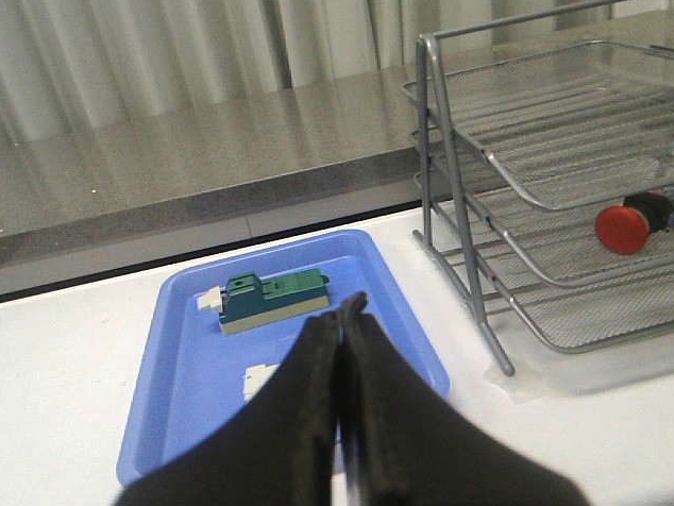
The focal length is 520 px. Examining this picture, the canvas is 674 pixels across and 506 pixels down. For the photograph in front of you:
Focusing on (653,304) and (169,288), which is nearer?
(653,304)

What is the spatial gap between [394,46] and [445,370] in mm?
959

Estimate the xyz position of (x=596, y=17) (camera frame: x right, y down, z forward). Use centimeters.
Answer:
(59.4, -53.8, 117.5)

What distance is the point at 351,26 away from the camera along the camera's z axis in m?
1.152

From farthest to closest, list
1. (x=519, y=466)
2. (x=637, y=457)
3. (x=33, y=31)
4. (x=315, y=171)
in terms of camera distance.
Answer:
(x=33, y=31) → (x=315, y=171) → (x=637, y=457) → (x=519, y=466)

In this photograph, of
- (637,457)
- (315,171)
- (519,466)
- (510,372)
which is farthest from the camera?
(315,171)

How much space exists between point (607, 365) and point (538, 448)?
10.4cm

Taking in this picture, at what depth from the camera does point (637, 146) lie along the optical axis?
1.423ft

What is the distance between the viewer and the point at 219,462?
0.066 metres

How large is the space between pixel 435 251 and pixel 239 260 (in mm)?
239

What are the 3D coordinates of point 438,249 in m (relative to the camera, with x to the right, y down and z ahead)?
(0.122, -0.005, 0.625)

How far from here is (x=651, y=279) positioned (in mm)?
500

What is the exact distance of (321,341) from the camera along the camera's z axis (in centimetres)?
10.4

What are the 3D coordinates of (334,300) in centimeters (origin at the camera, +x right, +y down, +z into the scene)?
(-0.3, 5.3, 58.5)

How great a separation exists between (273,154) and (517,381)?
1.649 ft

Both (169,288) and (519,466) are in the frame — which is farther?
(169,288)

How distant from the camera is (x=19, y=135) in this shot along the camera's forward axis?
117.9cm

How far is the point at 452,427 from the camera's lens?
0.073 metres

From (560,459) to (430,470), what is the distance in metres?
0.358

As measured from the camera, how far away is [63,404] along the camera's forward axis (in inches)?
20.64

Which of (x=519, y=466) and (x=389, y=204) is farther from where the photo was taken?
(x=389, y=204)

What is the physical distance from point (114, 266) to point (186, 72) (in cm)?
61.6

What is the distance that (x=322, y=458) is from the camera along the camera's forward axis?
0.074m
